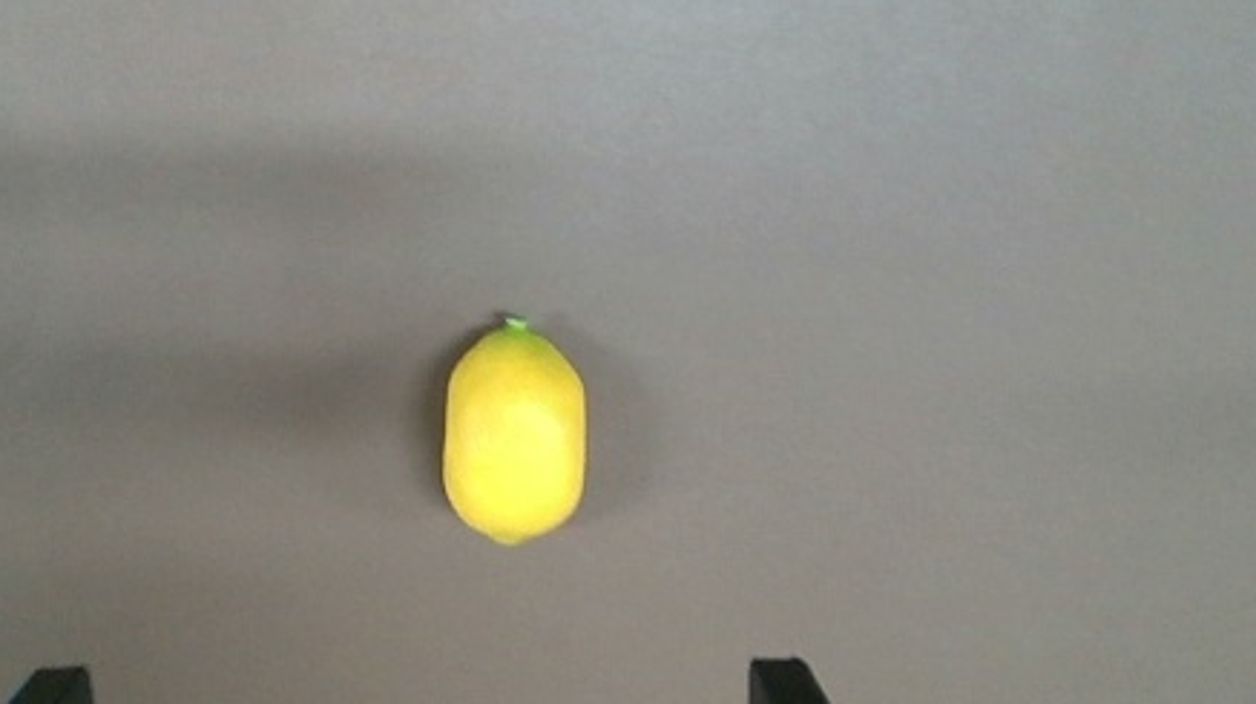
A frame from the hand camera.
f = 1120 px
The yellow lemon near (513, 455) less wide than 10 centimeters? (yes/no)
yes
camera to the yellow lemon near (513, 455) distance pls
42.4 centimeters
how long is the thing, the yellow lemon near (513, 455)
9.1 centimeters
